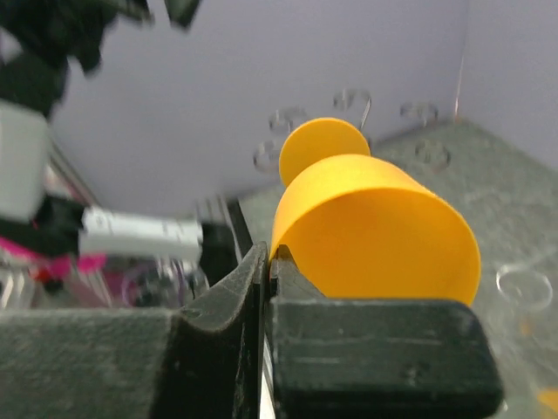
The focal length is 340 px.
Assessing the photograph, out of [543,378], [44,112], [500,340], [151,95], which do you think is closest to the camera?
[44,112]

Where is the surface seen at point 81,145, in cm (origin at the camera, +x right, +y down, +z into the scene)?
(-44.2, -13.4, 73.6)

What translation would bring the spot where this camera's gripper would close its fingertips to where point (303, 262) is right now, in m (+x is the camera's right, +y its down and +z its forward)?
(0.013, 0.013, 0.036)

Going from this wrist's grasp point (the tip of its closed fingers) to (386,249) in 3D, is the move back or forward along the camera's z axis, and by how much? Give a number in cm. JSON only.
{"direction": "forward", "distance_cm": 3.1}

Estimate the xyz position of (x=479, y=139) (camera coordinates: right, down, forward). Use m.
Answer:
(0.516, -0.181, 0.906)

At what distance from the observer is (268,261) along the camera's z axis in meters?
0.123

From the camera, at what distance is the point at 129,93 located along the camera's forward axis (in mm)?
706

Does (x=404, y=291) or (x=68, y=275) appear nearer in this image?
(x=404, y=291)

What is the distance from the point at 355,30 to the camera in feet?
2.561

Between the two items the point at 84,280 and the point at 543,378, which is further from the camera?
the point at 84,280

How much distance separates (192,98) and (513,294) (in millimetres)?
735

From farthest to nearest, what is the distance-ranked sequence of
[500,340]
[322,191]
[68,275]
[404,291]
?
1. [68,275]
2. [500,340]
3. [404,291]
4. [322,191]

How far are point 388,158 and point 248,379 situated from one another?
926mm

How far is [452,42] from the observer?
880 millimetres

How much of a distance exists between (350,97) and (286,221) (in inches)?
32.22

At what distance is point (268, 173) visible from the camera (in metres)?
0.939

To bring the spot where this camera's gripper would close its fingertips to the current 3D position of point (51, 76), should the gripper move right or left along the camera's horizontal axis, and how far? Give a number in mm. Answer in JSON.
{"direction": "left", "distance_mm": 264}

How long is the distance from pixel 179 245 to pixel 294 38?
505 mm

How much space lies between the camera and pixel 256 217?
0.865 meters

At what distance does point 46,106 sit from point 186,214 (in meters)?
0.543

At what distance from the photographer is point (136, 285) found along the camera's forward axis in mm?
780

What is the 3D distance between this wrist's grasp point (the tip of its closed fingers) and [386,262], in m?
0.064

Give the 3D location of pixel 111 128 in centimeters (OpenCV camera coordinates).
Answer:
(-37.7, -16.9, 73.6)

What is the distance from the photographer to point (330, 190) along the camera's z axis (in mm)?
126

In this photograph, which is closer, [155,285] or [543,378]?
[543,378]

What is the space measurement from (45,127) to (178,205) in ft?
1.639

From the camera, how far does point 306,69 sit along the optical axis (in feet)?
2.621
